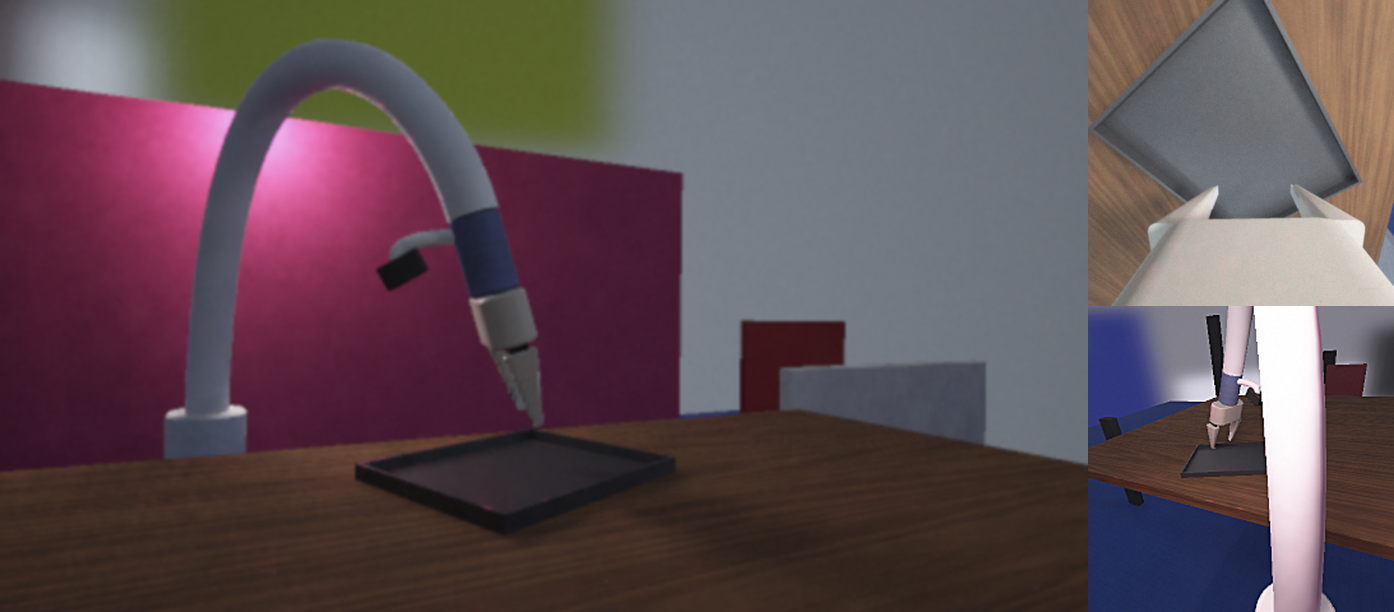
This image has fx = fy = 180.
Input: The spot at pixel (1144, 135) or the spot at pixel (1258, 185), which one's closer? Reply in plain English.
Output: The closer one is the spot at pixel (1144, 135).
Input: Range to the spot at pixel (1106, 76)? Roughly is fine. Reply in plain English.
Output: Depth: 0.17 m.
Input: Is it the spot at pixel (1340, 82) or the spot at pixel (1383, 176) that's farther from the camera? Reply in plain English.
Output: I think the spot at pixel (1383, 176).
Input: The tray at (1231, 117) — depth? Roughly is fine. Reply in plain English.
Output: 0.18 m.
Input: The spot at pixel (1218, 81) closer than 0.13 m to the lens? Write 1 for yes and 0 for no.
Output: 0
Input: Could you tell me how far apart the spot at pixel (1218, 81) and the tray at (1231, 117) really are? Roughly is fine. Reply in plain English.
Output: 0.04 m or so.
